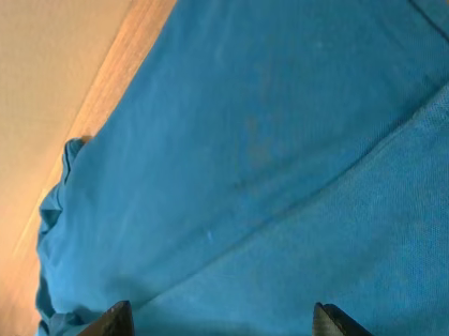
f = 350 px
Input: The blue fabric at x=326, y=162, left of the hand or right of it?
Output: right
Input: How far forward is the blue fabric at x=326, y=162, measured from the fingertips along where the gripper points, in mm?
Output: 155
